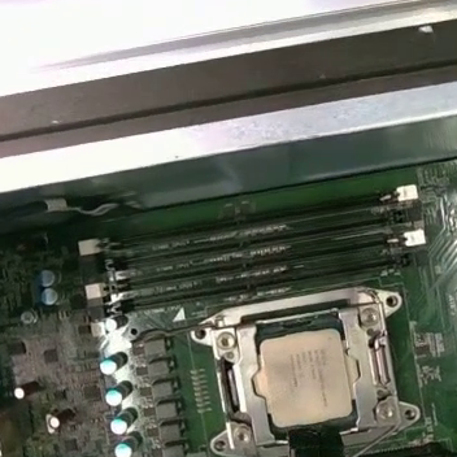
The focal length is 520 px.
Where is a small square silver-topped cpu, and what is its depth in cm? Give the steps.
Pixel: (307, 375)
Edges: (256, 387), (355, 369)
Span in the image = sqrt((355 - 256)^2 + (387 - 369)^2) = 101 px
Real span: about 4.7 cm
Depth = focal length * real span / span in the image = 520 * 4.7 / 101 = 24.2 cm
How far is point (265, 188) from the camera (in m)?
0.244
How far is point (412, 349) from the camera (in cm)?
25.1
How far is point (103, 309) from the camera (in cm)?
23.3
